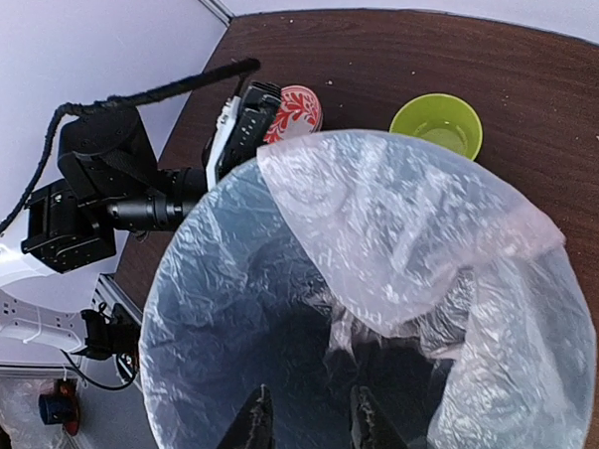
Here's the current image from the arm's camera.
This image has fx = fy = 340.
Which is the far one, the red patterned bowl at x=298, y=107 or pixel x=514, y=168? red patterned bowl at x=298, y=107
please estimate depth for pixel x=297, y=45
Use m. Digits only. 0.578
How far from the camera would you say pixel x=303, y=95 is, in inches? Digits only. 18.9
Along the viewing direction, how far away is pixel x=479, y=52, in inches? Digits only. 15.7
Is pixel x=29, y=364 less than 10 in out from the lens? no
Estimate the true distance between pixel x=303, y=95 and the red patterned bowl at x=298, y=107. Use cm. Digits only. 2.6
